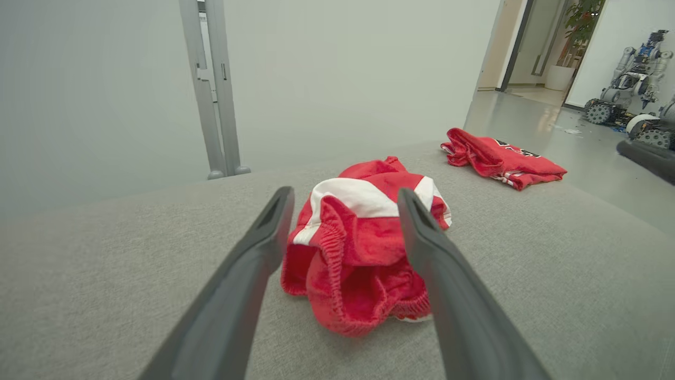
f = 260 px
Quick one: depth of the garment at column 364, row 248? No need to be exact. Say it as you would aloud.
One hundred seventy-two millimetres.
Tell me the distance between pixel column 444, row 290 and the garment at column 364, row 248. No need to be exact. Say it as you would aloud.
One hundred five millimetres.
Depth of pixel column 127, row 209 from the viewer? No need to be exact. Say it as you would aloud.
Three hundred ten millimetres.
Say which is nearer to the lens: pixel column 283, row 277 or pixel column 444, row 290.
Pixel column 444, row 290.
If I'm looking through this camera, how far away is pixel column 183, row 237? No need to be exact. Say it as you would aloud.
Two hundred sixty-eight millimetres.
